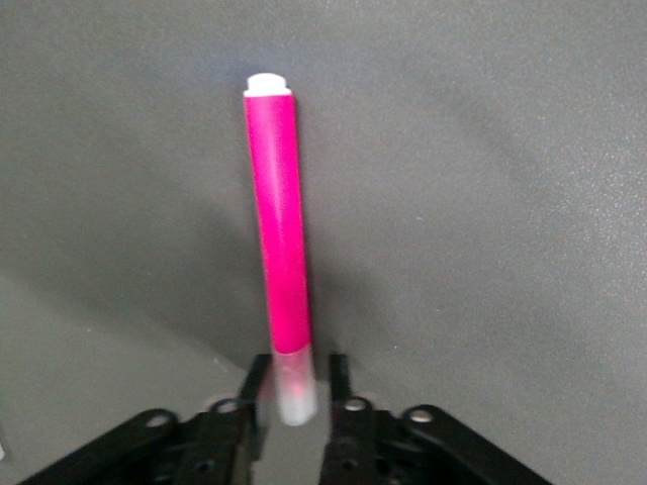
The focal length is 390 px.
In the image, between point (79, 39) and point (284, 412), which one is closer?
point (79, 39)

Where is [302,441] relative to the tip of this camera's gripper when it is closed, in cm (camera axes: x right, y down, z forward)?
(-0.1, 2.8, 1.7)

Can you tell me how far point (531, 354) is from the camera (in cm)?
15.1

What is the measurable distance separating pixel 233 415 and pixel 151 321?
7.6 cm

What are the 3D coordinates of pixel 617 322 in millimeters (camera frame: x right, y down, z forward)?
(106, 28, 142)

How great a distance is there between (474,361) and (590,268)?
0.178 ft

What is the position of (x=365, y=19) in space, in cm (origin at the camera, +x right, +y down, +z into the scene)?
(1.2, -7.0, 12.0)

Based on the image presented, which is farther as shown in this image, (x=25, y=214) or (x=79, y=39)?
(x=25, y=214)

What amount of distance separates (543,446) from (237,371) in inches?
5.31

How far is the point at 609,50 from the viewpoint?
114mm

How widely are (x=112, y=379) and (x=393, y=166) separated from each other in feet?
0.530

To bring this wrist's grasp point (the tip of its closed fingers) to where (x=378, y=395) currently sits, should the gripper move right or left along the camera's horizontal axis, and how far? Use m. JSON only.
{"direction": "right", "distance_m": 0.032}

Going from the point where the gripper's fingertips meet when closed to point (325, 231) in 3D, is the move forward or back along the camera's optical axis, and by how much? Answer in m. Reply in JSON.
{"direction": "back", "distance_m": 0.019}

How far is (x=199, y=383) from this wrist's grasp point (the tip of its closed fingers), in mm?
49

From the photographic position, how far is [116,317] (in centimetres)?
17.1

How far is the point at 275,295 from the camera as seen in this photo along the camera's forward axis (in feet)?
0.460

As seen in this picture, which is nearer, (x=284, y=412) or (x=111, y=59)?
(x=111, y=59)

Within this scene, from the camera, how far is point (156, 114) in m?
0.139

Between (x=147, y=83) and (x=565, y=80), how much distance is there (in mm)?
137

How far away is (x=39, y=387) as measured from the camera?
0.193 m

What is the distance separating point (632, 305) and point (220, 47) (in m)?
0.169

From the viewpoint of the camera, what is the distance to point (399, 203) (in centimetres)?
13.8

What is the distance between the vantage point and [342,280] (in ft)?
0.495

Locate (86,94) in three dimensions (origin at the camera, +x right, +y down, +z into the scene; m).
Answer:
(-0.087, -0.055, 0.140)

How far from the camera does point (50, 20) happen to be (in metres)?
0.133
